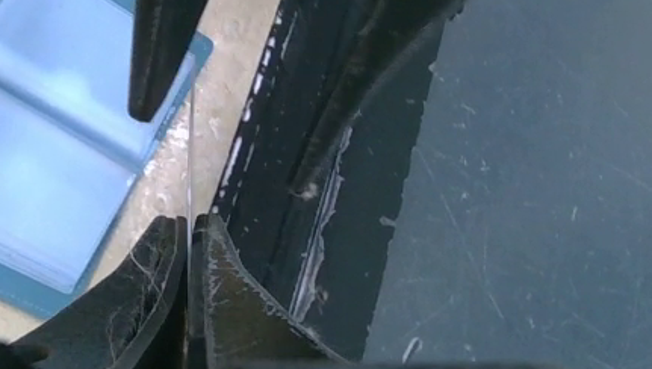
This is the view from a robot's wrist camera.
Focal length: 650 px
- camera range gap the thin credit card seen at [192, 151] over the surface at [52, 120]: 53 millimetres
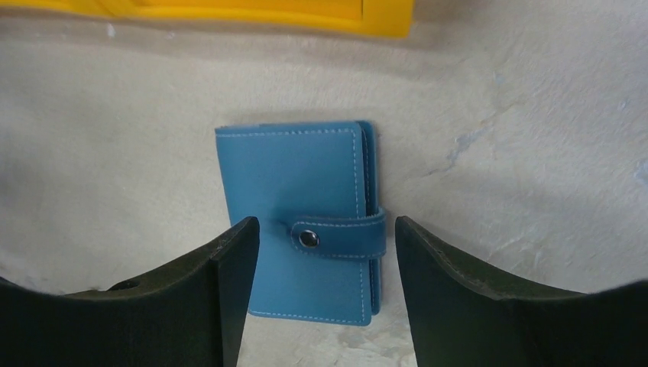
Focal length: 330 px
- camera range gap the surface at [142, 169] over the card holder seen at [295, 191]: 43 millimetres
